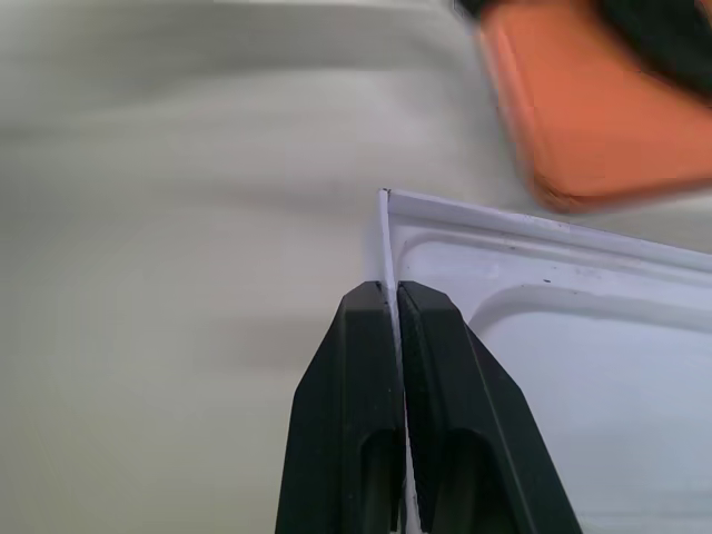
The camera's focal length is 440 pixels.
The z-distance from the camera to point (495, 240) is 4.7in.
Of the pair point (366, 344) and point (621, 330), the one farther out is point (621, 330).
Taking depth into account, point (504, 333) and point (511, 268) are 0.7in apart.
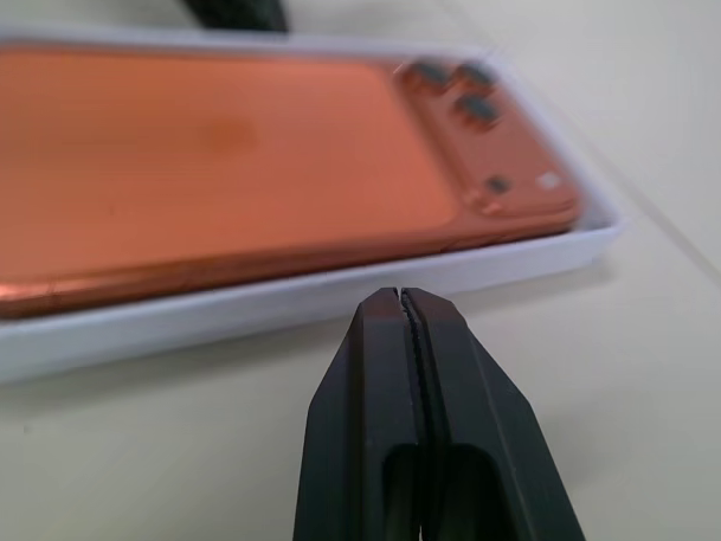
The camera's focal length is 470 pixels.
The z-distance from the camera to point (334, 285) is 4.6in.
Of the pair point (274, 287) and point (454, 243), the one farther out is point (454, 243).
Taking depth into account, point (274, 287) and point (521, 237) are 3.2in apart.
